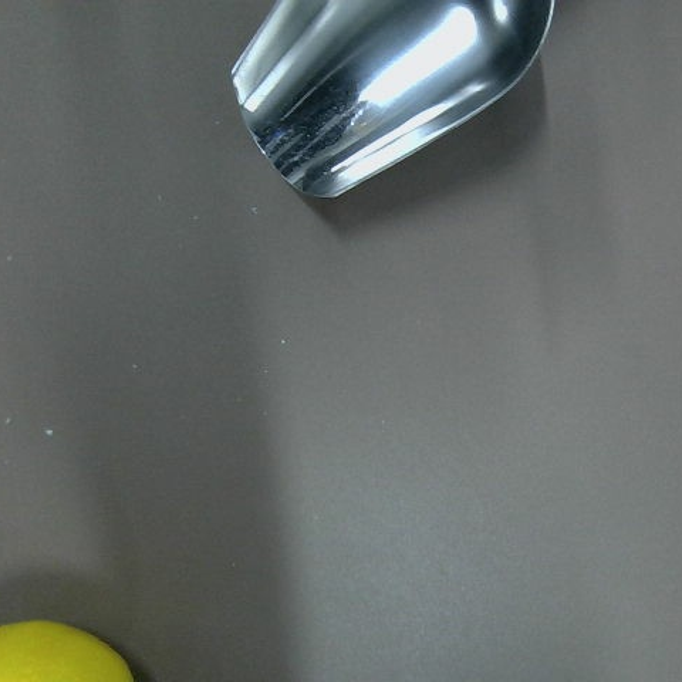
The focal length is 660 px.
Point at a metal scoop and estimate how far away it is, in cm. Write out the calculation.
Position in the image: (348, 84)
Edges: (237, 98), (496, 98)
Size in pixels = 496 - 237 = 259 px
Real size ≈ 11.3 cm
Depth = focal length * real size / size in pixels = 660 * 11.3 / 259 = 28.8 cm
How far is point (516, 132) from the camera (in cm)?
30.9
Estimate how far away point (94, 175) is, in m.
0.302
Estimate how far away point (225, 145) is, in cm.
30.4
